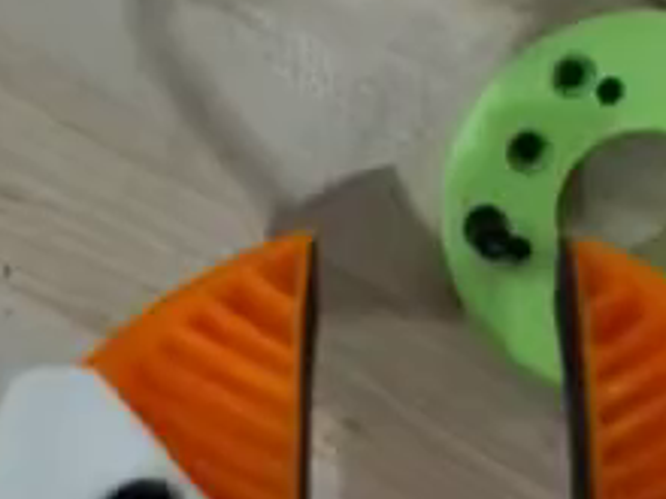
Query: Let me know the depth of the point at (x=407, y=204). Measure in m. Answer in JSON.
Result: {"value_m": 0.265}
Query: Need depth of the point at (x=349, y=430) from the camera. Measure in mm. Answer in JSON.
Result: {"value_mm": 279}
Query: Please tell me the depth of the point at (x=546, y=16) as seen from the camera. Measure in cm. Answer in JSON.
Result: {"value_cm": 25.1}
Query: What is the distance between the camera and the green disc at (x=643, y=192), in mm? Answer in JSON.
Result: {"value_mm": 253}
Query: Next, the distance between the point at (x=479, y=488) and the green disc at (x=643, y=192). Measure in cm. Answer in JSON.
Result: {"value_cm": 8.5}
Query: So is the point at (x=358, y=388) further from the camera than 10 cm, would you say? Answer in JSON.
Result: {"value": true}
